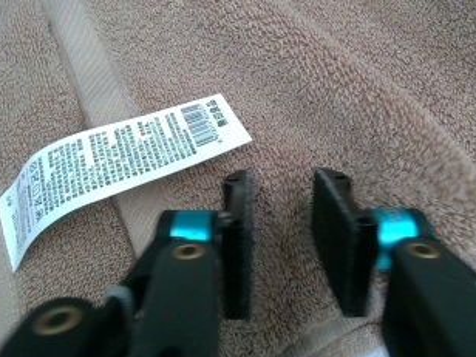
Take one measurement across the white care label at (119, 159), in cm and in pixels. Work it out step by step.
Real size ≈ 11.0 cm
Opposite edges: (2, 224), (224, 101)
Size in pixels = sqrt((224 - 2)^2 + (224 - 101)^2) = 254 px
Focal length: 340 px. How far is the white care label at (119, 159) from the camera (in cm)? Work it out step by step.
Distance = focal length * real size / size in pixels = 340 * 11.0 / 254 = 14.7 cm
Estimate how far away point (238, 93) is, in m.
0.165
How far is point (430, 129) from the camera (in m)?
0.132
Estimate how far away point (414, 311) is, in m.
0.062
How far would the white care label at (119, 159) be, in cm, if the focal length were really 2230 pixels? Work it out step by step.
Distance = focal length * real size / size in pixels = 2230 * 11.0 / 254 = 96.6 cm
